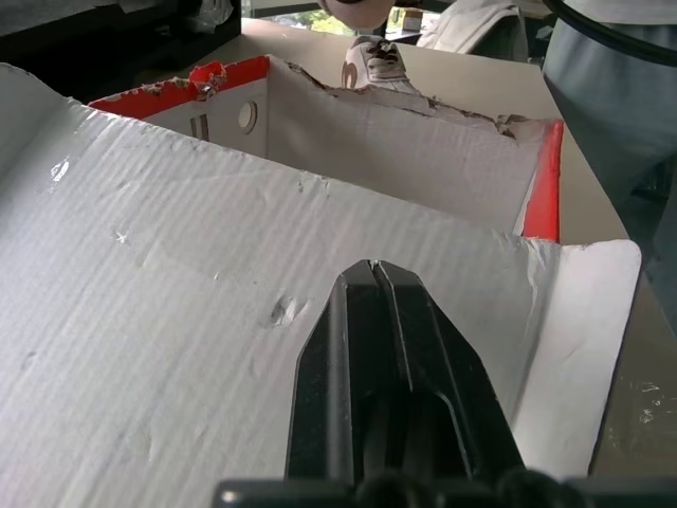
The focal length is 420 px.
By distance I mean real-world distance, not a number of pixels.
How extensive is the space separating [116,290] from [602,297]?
0.415ft

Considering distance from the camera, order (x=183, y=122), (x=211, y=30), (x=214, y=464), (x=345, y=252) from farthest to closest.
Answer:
(x=211, y=30) → (x=183, y=122) → (x=345, y=252) → (x=214, y=464)

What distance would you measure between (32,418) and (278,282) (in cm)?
6.9

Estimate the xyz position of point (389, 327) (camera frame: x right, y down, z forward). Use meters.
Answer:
(0.008, 0.012, 0.069)

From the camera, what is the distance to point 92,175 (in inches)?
5.56

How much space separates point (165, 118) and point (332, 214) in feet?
0.41

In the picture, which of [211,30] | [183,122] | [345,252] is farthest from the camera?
[211,30]

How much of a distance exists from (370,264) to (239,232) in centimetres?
4.9

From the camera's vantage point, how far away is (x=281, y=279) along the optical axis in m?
0.12

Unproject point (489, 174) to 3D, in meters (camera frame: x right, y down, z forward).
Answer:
(0.071, -0.039, 0.198)

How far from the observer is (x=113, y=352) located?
0.355 feet

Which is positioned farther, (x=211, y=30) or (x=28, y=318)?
(x=211, y=30)

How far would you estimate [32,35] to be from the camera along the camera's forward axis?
0.863 feet

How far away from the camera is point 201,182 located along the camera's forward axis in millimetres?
136

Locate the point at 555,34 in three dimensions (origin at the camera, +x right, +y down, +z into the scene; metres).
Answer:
(0.319, -0.327, 0.607)

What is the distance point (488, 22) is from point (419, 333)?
0.87 metres

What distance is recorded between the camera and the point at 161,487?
0.09 metres

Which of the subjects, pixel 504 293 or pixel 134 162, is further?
pixel 134 162

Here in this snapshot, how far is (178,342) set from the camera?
0.11 meters

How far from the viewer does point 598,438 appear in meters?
0.08

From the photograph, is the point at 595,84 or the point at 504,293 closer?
the point at 504,293

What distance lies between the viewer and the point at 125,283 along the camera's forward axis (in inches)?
4.70

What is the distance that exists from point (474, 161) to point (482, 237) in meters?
0.09
